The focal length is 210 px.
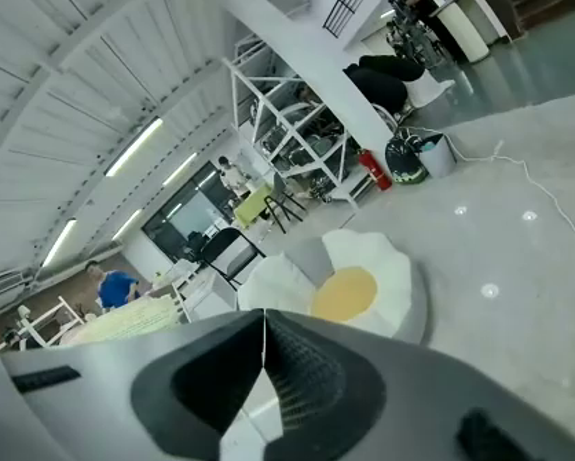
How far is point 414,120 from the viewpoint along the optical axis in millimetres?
2013

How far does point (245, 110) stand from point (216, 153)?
104.69 inches

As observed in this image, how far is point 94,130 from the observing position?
192.3 centimetres

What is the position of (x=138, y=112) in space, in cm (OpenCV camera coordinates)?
(-229.9, -181.2, 242.8)

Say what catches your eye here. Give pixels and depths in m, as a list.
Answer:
- seat (399, 271): 0.903 m

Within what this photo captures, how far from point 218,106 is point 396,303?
564.5 centimetres

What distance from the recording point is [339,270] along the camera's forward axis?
1.215m

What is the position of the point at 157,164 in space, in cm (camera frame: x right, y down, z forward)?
(-337.7, -168.4, 461.6)

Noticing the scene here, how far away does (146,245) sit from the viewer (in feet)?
17.251

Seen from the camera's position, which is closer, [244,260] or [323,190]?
[244,260]

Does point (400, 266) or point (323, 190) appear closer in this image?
point (400, 266)

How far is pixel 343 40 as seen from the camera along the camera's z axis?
618.1cm

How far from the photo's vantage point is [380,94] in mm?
1939

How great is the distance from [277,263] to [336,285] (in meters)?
0.377

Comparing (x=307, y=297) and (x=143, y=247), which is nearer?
(x=307, y=297)

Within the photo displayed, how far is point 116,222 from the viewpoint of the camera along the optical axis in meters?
4.594

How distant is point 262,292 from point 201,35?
3391mm

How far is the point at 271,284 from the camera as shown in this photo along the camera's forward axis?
116.7 cm
